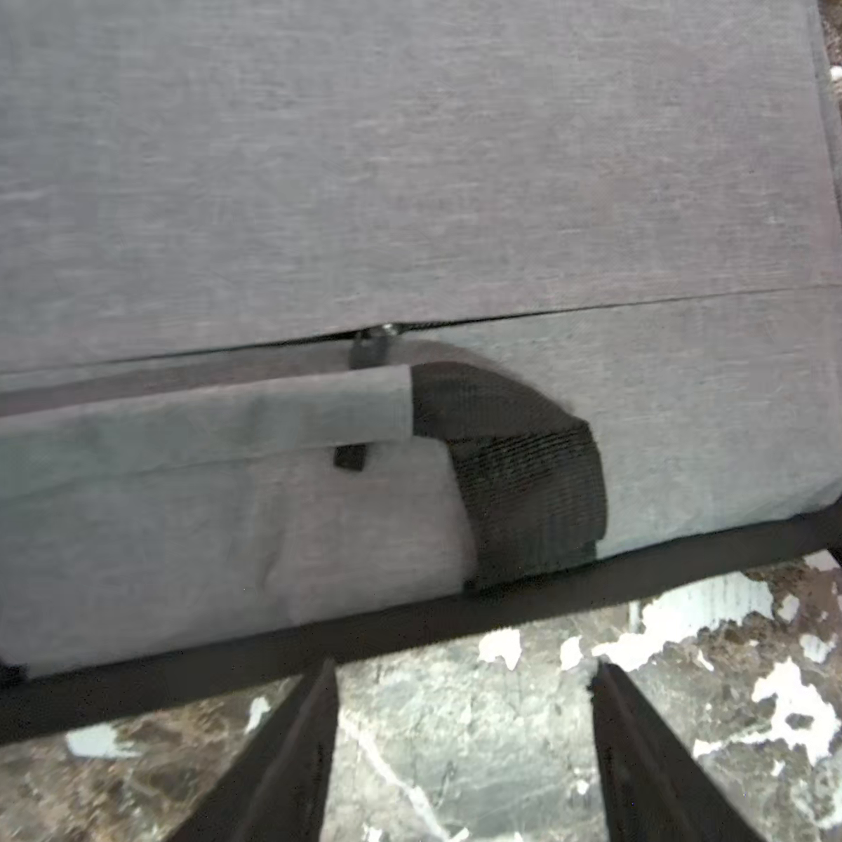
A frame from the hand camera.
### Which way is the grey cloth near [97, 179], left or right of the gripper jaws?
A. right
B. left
B

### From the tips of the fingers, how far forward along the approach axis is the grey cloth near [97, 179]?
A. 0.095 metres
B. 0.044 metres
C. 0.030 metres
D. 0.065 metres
D

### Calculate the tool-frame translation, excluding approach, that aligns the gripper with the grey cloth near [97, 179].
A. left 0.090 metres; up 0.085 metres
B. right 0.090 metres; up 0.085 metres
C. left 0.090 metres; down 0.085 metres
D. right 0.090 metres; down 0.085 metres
A

